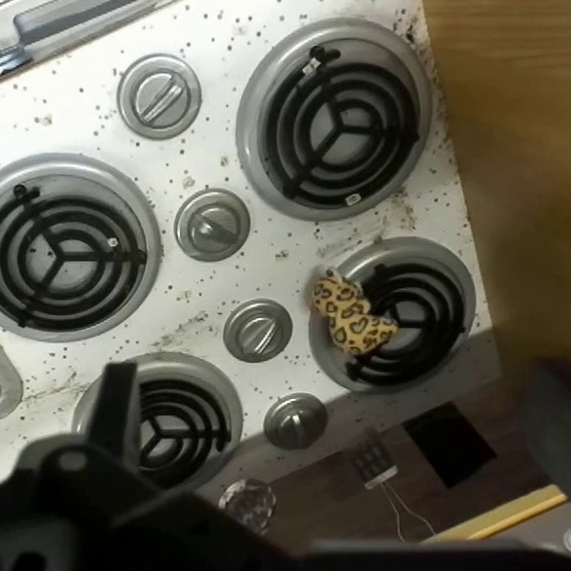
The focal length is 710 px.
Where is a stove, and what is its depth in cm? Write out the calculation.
Position in the image: (60, 239)
Edge pixels: (25, 160), (93, 335)
Size in pixels = sqrt((93 - 25)**2 + (335 - 160)**2) = 188 px
Actual size ~ 13.0 cm
Depth = focal length * actual size / size in pixels = 710 * 13.0 / 188 = 49.1 cm
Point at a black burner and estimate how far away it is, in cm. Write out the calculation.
Position in the image: (354, 95)
Edge pixels: (299, 202), (374, 65)
Size in pixels = sqrt((374 - 299)**2 + (202 - 65)**2) = 156 px
Actual size ~ 9.8 cm
Depth = focal length * actual size / size in pixels = 710 * 9.8 / 156 = 44.6 cm
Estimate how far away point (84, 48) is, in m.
0.432
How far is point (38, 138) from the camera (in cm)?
45.1
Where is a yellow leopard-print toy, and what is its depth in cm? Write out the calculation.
Position in the image: (363, 332)
Edge pixels: (316, 284), (379, 347)
Size in pixels = sqrt((379 - 316)**2 + (347 - 284)**2) = 89 px
Actual size ~ 6.1 cm
Depth = focal length * actual size / size in pixels = 710 * 6.1 / 89 = 48.7 cm
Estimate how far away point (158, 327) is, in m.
0.528
